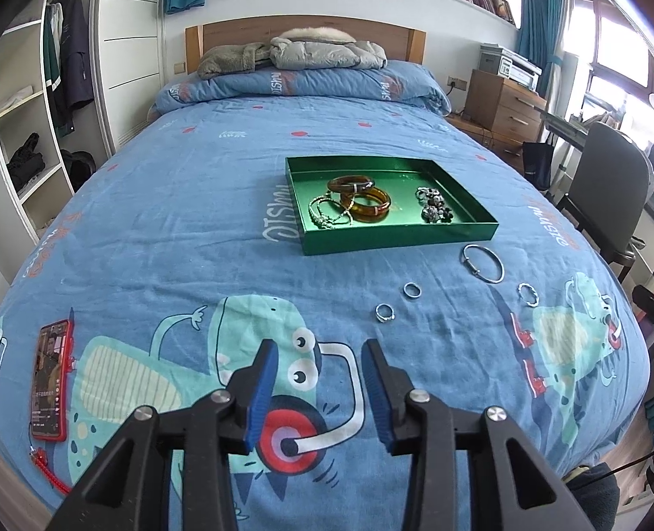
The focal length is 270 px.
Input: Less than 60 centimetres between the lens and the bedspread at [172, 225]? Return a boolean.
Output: true
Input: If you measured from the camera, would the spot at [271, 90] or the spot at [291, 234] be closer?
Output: spot at [291, 234]
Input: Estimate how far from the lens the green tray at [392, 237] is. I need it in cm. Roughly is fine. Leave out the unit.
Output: 32
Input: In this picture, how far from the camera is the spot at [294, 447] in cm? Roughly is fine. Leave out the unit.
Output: 18
